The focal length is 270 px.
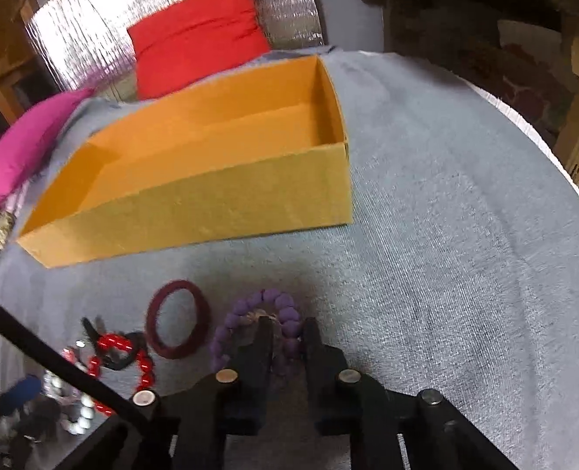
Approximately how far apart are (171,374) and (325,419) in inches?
4.55

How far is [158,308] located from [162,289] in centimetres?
1.5

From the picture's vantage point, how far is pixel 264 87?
0.285 meters

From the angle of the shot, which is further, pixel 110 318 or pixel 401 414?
pixel 110 318

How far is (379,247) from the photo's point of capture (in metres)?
0.161

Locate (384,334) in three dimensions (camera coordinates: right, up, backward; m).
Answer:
(0.050, -0.052, -0.129)

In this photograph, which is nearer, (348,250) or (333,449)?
(333,449)

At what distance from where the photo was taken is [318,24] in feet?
2.284

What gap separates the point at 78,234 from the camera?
182 mm

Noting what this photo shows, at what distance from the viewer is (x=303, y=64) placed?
0.844 ft

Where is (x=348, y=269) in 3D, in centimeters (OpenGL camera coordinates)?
(3.5, -2.0, -15.7)

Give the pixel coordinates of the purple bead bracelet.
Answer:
(244, 309)

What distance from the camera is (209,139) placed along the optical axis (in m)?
0.296

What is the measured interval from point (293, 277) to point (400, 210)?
8.7 cm

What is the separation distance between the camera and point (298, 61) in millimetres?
255

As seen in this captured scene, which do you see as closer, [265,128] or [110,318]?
[110,318]

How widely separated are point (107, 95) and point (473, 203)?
114.6cm

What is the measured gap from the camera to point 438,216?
16.5cm
